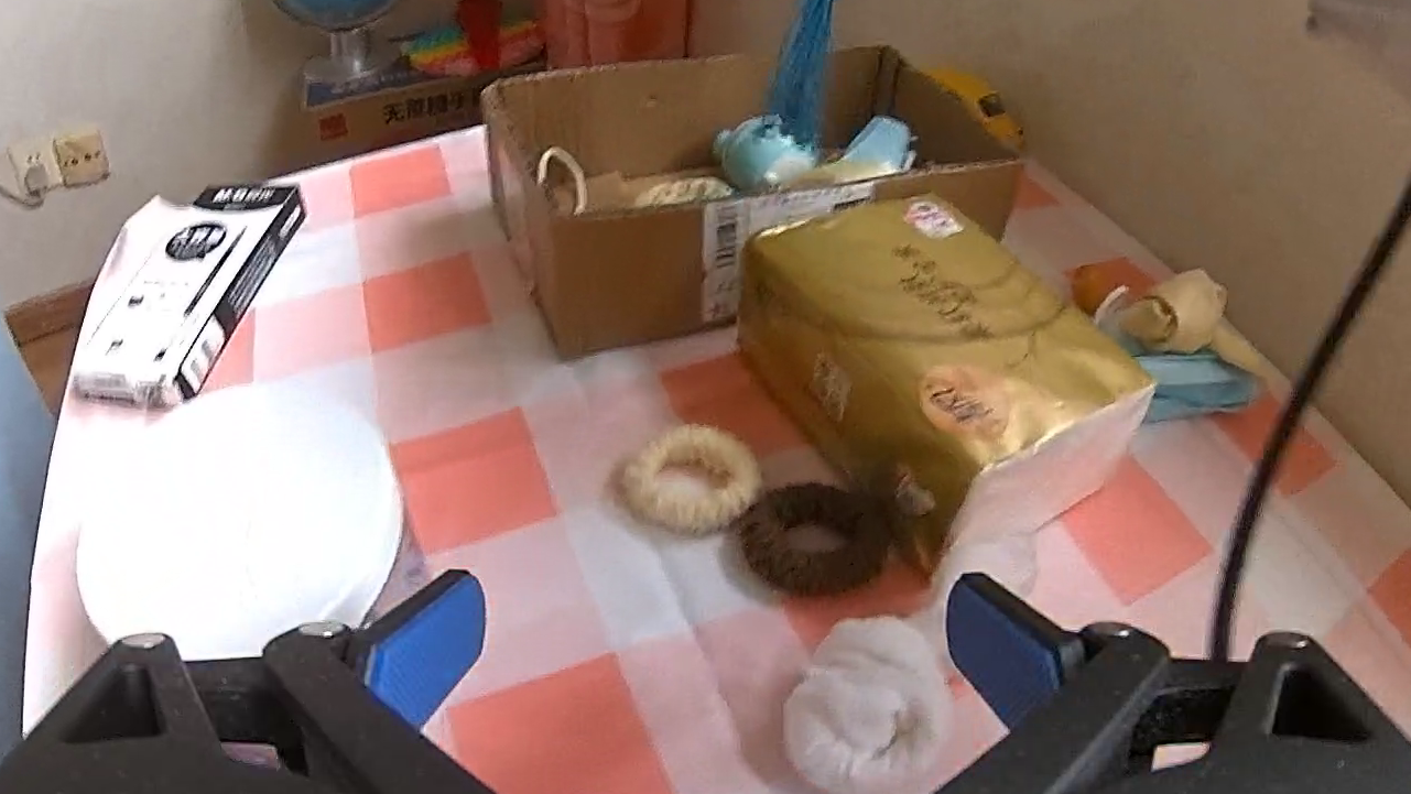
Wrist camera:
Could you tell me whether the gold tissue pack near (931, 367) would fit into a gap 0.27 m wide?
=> yes
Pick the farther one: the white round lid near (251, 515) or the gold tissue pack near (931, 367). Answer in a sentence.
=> The more distant is the gold tissue pack.
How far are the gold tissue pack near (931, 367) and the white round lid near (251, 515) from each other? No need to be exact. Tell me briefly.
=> Roughly 0.20 m.
